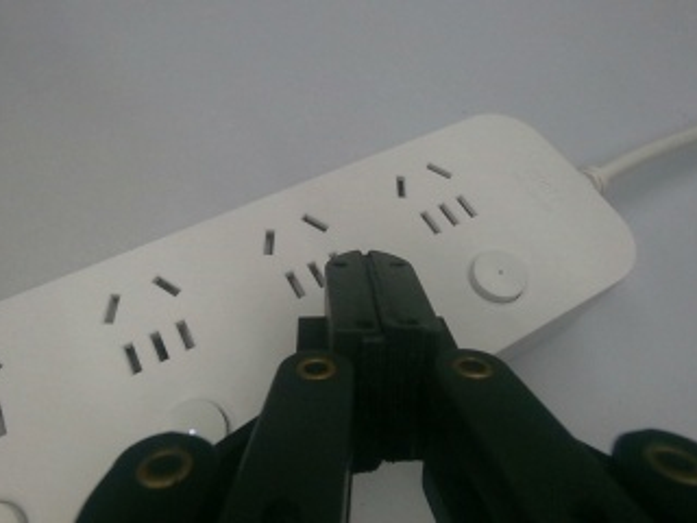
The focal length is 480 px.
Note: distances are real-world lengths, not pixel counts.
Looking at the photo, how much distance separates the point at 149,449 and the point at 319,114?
6.33 inches

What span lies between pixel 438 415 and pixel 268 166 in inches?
5.15

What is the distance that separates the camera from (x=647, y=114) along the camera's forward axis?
0.215 metres

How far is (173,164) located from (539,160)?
0.126 meters

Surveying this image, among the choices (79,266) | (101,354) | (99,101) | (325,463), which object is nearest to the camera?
(325,463)

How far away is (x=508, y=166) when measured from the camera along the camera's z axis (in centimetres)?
14.8

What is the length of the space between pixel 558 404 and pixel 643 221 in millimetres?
84

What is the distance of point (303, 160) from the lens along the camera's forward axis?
0.593 ft

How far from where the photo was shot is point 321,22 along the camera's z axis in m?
0.223

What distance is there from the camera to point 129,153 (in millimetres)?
172

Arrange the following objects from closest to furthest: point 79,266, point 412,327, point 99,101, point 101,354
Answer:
point 412,327, point 101,354, point 79,266, point 99,101

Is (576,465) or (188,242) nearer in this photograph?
(576,465)

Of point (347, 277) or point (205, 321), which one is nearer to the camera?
point (347, 277)

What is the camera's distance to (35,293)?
0.110m

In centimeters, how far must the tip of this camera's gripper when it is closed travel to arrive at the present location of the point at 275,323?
2.0

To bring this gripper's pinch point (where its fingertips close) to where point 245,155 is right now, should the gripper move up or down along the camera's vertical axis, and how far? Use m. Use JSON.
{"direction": "up", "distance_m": 0.047}

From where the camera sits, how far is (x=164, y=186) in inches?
6.59

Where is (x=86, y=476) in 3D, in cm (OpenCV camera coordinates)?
(-5.4, 4.4, 9.3)

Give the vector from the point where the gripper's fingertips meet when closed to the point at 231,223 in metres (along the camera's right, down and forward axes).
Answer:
(-0.032, -0.017, 0.014)

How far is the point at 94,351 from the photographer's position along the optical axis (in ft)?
0.345

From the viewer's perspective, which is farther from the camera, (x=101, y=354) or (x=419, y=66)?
(x=419, y=66)

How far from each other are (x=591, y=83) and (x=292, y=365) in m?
0.213

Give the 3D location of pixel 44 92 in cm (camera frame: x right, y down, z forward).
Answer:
(-12.3, -6.9, 18.2)

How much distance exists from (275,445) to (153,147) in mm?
152

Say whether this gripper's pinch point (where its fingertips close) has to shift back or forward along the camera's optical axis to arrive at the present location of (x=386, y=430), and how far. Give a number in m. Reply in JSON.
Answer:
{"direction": "back", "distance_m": 0.036}

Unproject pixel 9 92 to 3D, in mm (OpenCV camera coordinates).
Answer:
(-137, -68, 180)

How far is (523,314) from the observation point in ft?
0.405
